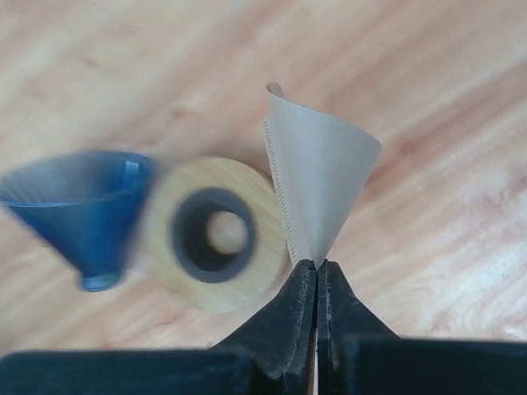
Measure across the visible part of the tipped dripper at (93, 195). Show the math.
True size ~ 8.2 cm
Endpoints: (47, 242), (137, 153)
Apparent size = sqrt((137 - 47)**2 + (242 - 153)**2) = 127 px
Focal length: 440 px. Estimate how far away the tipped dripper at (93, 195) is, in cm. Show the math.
Distance from the camera = focal length * true size / apparent size = 440 * 8.2 / 127 = 28.4 cm
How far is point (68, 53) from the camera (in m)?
0.329
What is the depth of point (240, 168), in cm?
27.3
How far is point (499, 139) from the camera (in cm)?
25.9
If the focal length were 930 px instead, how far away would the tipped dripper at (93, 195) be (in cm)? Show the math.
Distance from the camera = focal length * true size / apparent size = 930 * 8.2 / 127 = 60.0 cm
